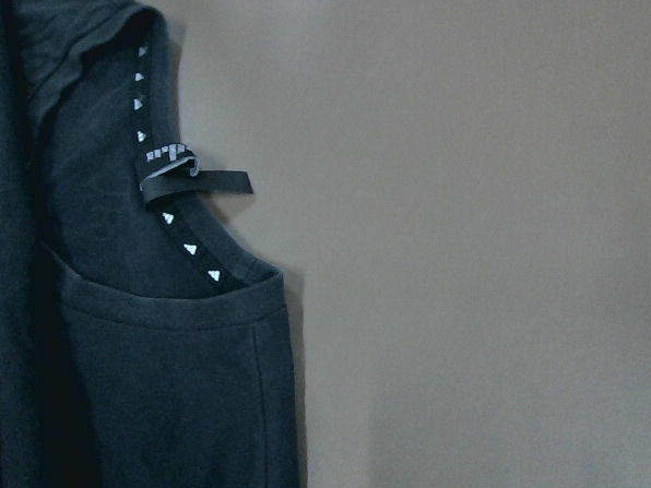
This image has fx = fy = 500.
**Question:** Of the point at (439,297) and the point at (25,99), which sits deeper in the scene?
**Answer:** The point at (25,99) is further away.

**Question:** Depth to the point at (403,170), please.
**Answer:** 279 millimeters, roughly.

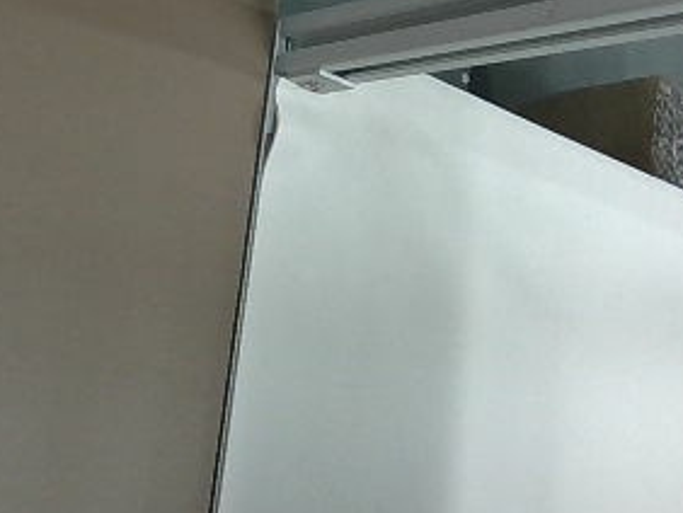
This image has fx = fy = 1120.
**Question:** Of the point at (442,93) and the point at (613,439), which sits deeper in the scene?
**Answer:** The point at (613,439) is further away.

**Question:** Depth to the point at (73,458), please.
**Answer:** 447 millimeters, roughly.

